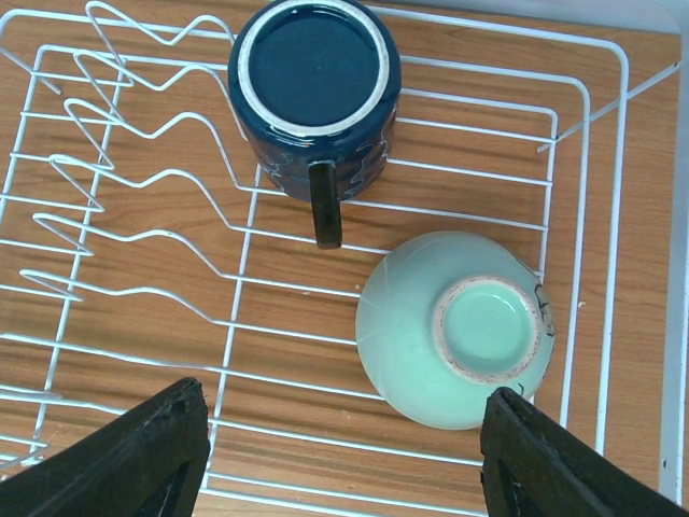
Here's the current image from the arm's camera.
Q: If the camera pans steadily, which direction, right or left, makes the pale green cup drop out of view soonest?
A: left
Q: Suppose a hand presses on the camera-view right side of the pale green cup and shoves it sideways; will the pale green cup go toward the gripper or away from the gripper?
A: toward the gripper
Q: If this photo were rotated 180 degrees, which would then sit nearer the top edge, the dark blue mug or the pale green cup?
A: the pale green cup
